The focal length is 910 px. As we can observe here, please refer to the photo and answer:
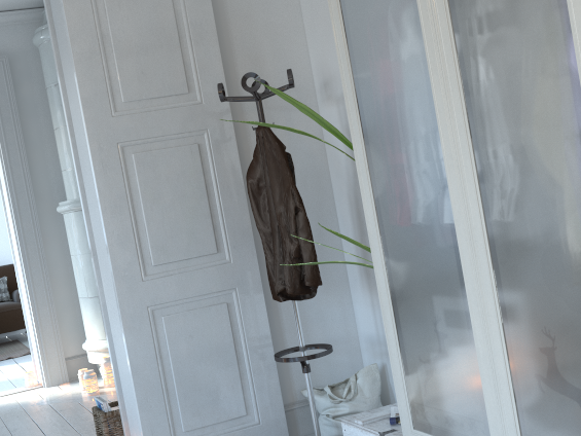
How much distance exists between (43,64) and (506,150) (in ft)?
12.1

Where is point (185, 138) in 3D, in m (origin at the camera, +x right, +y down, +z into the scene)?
(-0.46, -0.35, 4.00)

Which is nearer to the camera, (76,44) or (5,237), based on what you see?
(76,44)

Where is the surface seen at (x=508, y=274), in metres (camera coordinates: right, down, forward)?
(1.03, 0.27, 4.43)

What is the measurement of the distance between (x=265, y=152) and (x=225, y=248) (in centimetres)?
53

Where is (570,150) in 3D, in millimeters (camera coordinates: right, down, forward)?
(1151, -277, 3898)

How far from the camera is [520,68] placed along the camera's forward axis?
4.20 metres

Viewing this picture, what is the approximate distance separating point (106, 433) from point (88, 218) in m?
1.03

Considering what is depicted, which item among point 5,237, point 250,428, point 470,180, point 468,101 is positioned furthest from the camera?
point 5,237

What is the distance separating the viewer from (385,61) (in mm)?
5051

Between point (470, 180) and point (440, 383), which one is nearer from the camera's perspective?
point (470, 180)

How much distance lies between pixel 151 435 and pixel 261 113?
1458mm

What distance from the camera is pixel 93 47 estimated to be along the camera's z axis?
12.6 ft

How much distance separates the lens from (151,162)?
393 cm

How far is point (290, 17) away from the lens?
4317mm

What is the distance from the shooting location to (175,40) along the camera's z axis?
3.99 metres

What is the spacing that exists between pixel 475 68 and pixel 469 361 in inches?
55.3

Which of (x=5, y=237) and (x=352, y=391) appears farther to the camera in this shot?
(x=5, y=237)

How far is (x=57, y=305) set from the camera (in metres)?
6.78

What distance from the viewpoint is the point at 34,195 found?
6.75 metres

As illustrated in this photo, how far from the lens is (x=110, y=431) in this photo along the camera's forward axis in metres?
4.38

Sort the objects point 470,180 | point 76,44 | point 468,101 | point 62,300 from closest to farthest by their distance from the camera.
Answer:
point 470,180 → point 76,44 → point 468,101 → point 62,300

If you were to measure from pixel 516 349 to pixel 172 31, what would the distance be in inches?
82.7
